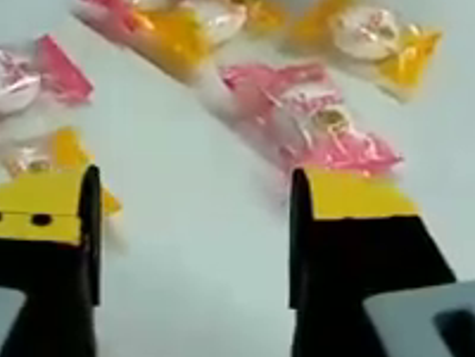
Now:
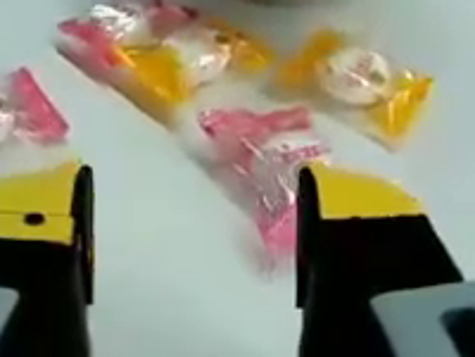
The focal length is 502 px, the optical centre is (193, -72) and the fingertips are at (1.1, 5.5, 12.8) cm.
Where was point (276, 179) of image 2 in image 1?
[297, 126]
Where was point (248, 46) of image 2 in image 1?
[261, 7]
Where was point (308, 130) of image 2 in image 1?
[323, 81]
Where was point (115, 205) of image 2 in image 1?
[136, 165]
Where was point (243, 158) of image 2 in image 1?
[263, 108]
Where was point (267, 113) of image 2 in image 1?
[283, 67]
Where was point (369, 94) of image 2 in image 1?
[379, 48]
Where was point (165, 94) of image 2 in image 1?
[184, 51]
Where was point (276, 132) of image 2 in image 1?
[293, 83]
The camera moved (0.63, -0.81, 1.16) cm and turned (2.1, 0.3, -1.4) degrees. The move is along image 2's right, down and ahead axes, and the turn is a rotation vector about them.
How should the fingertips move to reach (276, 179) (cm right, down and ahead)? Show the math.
Match in image 1: (297, 126)
Lens distortion: too large to triangulate
Estimated depth ≈ 16.5 cm
Right of the camera ≈ 3.0 cm
Down from the camera ≈ 9.1 cm
Offset = (right, down, depth) - fingertips = (3.0, 9.1, 16.5) - (1.1, 5.5, 12.8) = (1.9, 3.6, 3.7) cm
Between the fingers? no
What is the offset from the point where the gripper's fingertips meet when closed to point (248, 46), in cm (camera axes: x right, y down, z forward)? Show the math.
Match in image 1: (261, 7)
Lens distortion: too large to triangulate
Estimated depth ≈ 25.3 cm
Right of the camera ≈ 2.8 cm
Down from the camera ≈ 6.1 cm
Offset = (right, down, depth) - fingertips = (2.8, 6.1, 25.3) - (1.1, 5.5, 12.8) = (1.7, 0.6, 12.5) cm
Between the fingers? no
